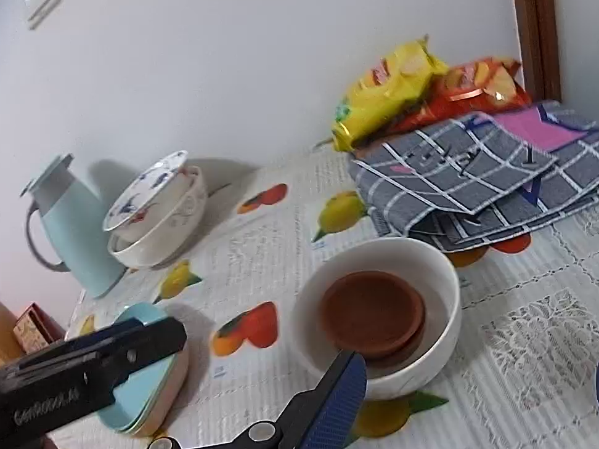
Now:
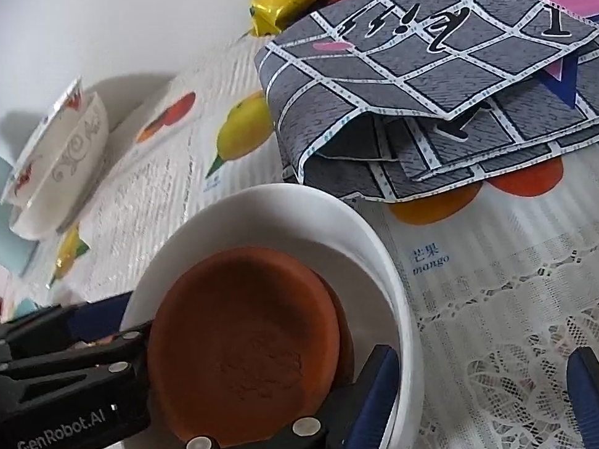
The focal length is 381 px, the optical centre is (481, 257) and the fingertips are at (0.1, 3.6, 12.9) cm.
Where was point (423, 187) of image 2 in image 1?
[459, 247]
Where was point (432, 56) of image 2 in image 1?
[461, 179]
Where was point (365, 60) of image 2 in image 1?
[424, 180]
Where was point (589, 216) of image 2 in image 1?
[543, 261]
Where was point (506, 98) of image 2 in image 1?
[501, 203]
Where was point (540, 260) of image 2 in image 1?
[517, 281]
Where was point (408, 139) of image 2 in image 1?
[450, 224]
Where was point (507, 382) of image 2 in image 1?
[499, 333]
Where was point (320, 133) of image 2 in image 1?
[413, 217]
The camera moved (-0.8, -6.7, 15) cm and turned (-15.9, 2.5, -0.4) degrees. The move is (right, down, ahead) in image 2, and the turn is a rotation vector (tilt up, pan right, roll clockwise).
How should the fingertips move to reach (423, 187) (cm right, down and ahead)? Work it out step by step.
Same point in image 1: (459, 247)
Lens distortion: small
Corrected for the turn = (459, 247) rotated by (15.9, -2.5, 0.4) degrees = (441, 137)
Parallax in y = 137 − 187 = -50 px
Pixels from centre = 137 − 257 = -120 px
Depth = (focal length × move down − pixels from centre × move ahead) / parallax = (381 × (-6.7) − (-120) × 15) / (-50) = (-2552.7 − (-1800)) / (-50) = -752.7 / (-50) = 15.1 cm
Right of the camera = (x − centre x) × depth / focal length = (423 − 481) × 15.1 / 381 = -2.3 cm
Down from the camera = (y − centre y) × depth / focal length = (187 − 257) × 15.1 / 381 = -2.8 cm
Offset = (right, down, depth) − fingertips = (-2.3, -2.8, 15.1) − (0.1, 3.6, 12.9) = (-2.4, -6.4, 2.2) cm
Between the fingers? no
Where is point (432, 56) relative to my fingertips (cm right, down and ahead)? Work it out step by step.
Same point in image 1: (461, 179)
Lens distortion: too large to triangulate
Depth ≈ 18.1 cm
Right of the camera ≈ -2.6 cm
Down from the camera ≈ -10.7 cm
Offset = (right, down, depth) − fingertips = (-2.6, -10.7, 18.1) − (0.1, 3.6, 12.9) = (-2.7, -14.3, 5.2) cm
Between the fingers? no
